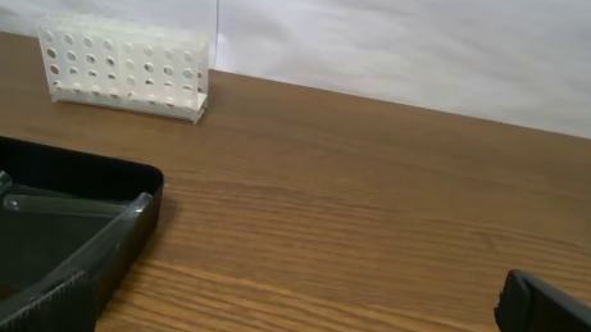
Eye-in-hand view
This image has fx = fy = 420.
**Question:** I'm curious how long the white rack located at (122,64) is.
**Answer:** 19.2 cm

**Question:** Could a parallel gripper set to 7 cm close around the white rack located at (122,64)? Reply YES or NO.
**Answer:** NO

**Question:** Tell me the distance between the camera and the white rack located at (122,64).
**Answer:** 46.8 cm

